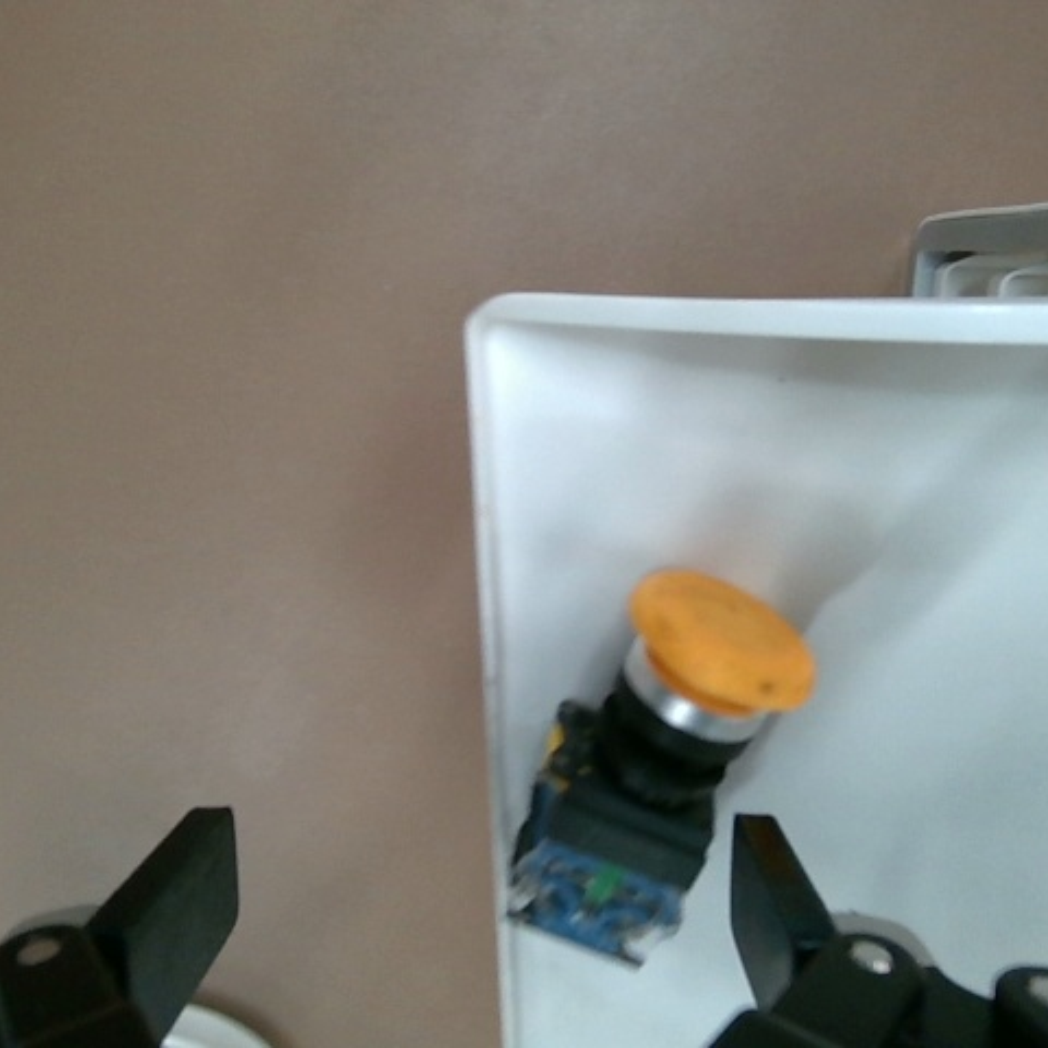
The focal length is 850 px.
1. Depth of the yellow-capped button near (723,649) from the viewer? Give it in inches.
6 inches
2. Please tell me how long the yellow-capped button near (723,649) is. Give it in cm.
4 centimeters
